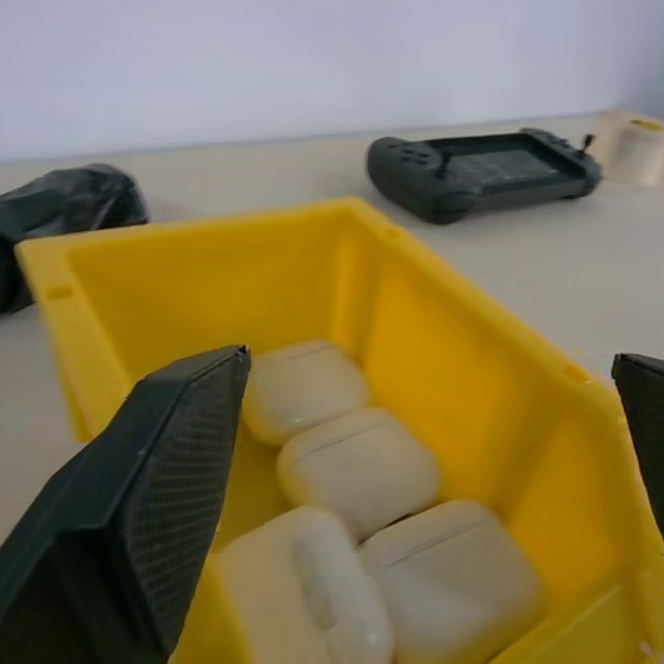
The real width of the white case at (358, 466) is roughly 0.055 m.
